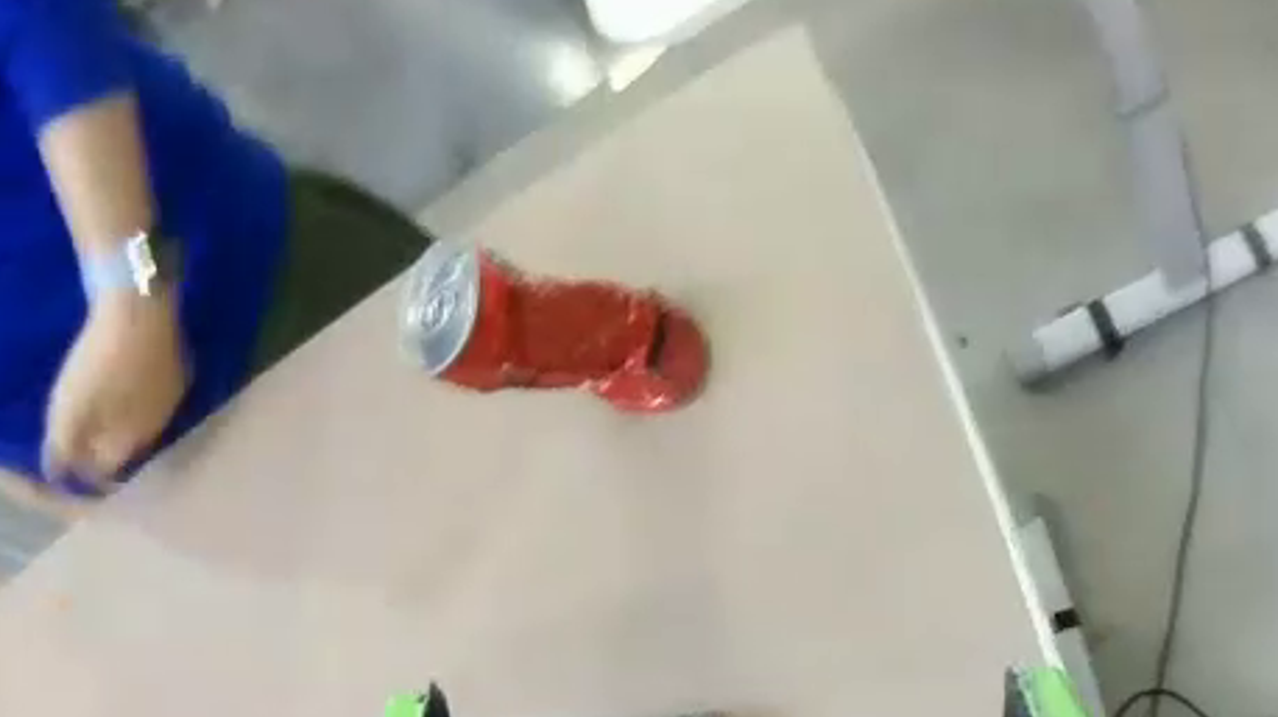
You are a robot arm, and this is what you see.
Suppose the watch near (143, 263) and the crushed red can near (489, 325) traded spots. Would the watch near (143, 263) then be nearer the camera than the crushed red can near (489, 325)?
yes
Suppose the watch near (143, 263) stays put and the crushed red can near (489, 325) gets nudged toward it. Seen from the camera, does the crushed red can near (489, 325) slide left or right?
left
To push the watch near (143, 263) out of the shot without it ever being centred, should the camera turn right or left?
right
